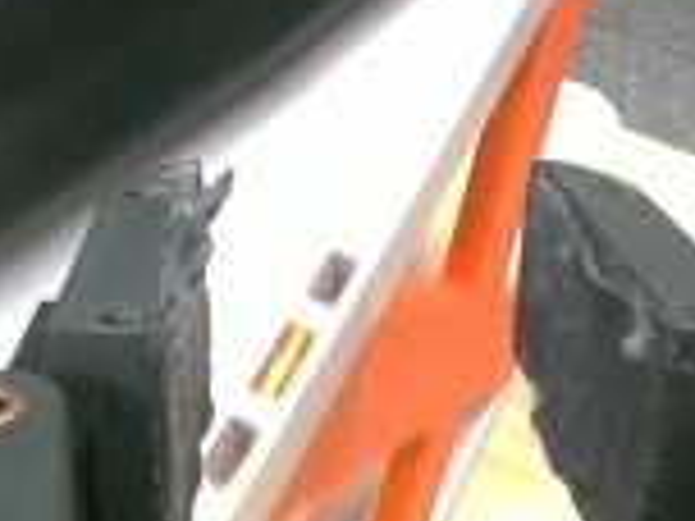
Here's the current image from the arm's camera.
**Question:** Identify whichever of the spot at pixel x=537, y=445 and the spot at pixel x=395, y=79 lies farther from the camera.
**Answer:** The spot at pixel x=537, y=445

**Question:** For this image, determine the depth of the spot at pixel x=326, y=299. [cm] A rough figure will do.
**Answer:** 13 centimeters

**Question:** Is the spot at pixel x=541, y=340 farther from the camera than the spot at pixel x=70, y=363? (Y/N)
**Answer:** Y

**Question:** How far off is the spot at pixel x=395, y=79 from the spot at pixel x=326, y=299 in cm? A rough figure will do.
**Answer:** 4 centimeters

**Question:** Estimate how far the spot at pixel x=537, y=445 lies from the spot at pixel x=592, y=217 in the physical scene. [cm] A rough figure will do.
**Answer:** 22 centimeters

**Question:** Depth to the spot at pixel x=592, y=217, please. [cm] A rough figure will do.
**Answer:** 9 centimeters

